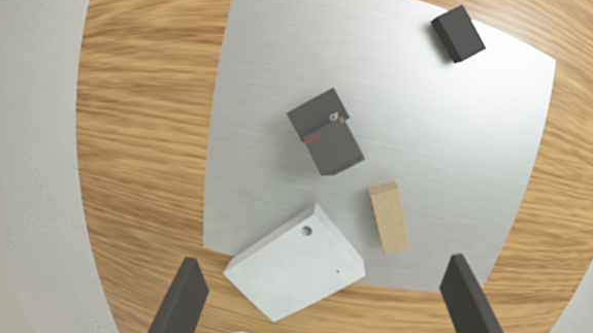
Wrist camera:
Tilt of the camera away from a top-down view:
17 degrees
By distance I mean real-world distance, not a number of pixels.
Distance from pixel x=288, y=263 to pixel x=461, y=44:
34.5 cm
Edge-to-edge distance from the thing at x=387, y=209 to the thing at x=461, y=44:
16.9 cm
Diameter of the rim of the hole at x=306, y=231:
1.4 cm
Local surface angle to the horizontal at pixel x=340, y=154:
18 degrees
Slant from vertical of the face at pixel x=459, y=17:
90 degrees
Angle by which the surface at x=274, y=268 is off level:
0 degrees
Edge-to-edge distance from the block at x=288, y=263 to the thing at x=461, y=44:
25.2 cm
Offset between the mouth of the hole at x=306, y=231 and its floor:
1.5 cm
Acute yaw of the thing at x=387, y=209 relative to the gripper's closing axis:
75 degrees
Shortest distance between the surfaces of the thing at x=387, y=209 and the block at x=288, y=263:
3.5 cm
